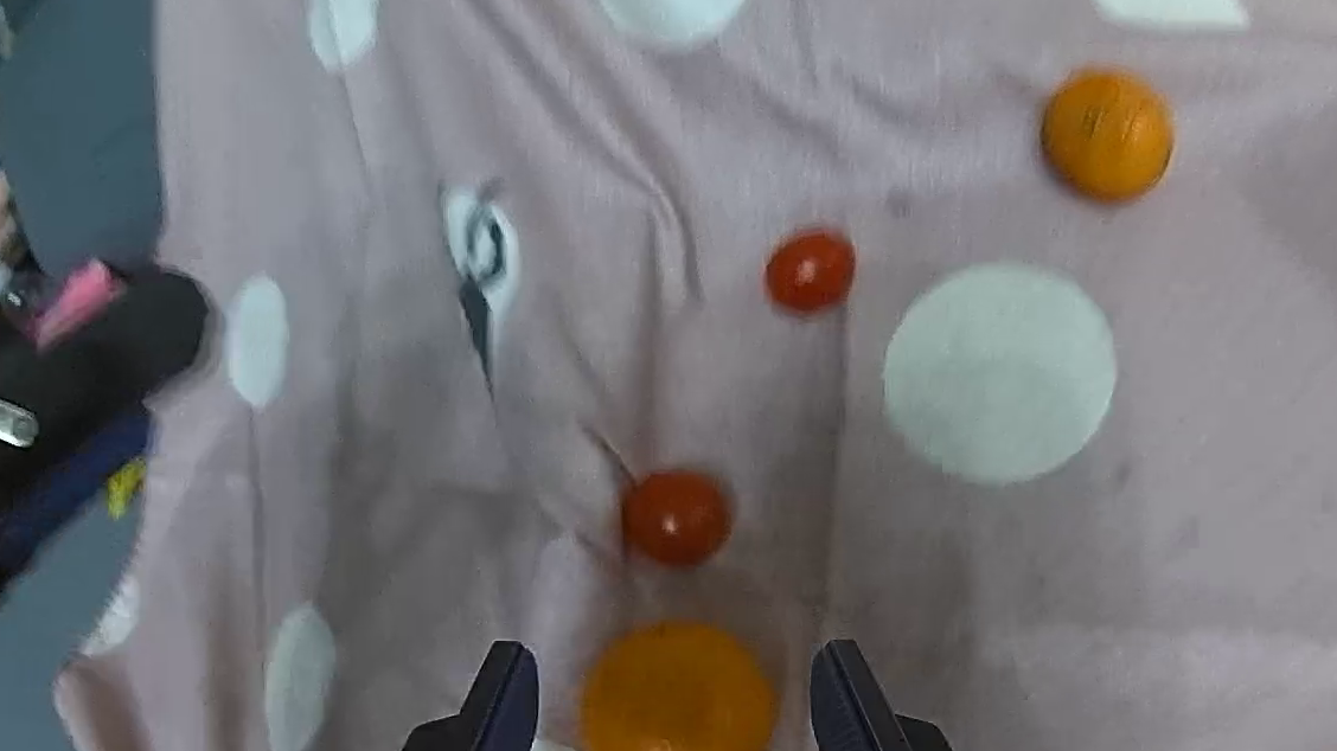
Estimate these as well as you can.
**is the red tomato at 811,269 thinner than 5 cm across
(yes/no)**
Yes

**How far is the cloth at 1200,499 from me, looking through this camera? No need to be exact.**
15 cm or so.

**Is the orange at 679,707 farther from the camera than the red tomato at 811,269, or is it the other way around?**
The red tomato.

